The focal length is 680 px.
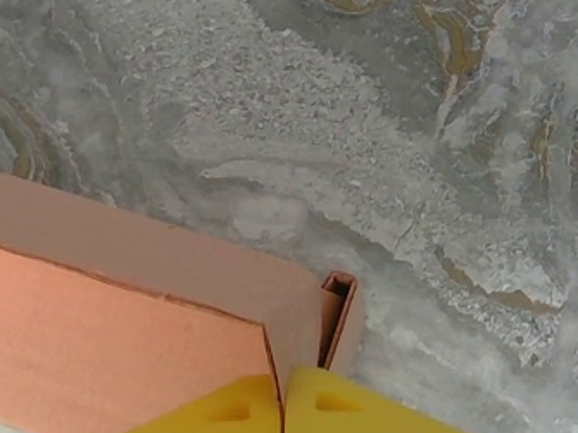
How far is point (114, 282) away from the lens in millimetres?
119

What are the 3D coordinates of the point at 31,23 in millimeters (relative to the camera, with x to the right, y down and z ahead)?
(-98, -73, 247)

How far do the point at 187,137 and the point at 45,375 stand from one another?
119 mm

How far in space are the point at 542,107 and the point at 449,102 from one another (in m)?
0.03

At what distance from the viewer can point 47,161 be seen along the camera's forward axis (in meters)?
0.24

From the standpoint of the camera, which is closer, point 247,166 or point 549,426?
point 549,426

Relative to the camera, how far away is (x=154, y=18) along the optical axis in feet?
0.79

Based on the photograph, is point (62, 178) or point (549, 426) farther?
point (62, 178)

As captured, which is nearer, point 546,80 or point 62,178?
point 546,80

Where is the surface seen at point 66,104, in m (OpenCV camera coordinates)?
(-0.081, -0.041, 0.241)

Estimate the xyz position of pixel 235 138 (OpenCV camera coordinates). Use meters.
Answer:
(-0.018, -0.027, 0.229)

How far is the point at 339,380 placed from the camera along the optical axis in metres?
0.09

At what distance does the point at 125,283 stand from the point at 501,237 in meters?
0.13

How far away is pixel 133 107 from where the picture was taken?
0.775ft

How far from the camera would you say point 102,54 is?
0.24 meters

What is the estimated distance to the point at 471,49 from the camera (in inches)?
8.66

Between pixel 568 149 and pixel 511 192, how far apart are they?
0.073 ft

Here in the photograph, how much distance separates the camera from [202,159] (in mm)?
230

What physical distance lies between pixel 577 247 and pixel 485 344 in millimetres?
40

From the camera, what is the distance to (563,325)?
0.21 meters

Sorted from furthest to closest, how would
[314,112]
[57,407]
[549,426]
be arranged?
1. [314,112]
2. [549,426]
3. [57,407]

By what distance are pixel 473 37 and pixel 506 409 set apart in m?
0.12

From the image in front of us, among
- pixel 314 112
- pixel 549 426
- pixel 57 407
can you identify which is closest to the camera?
pixel 57 407
